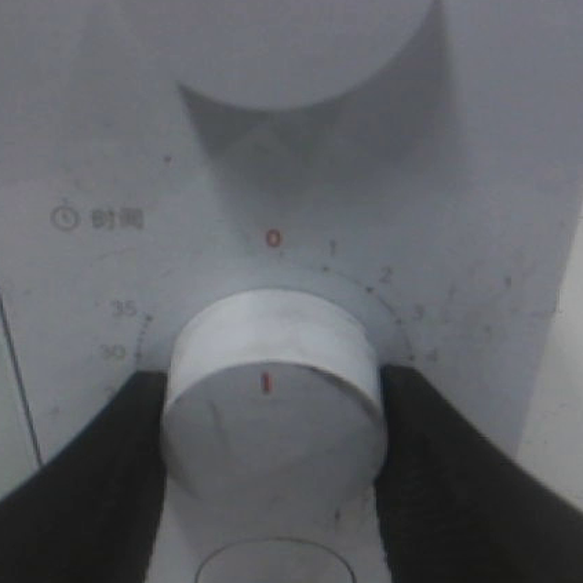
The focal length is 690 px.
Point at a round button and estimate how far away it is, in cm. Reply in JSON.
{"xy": [276, 578], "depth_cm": 15.3}
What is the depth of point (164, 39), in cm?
7.9
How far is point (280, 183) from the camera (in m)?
0.104
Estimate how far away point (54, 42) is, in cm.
9.5
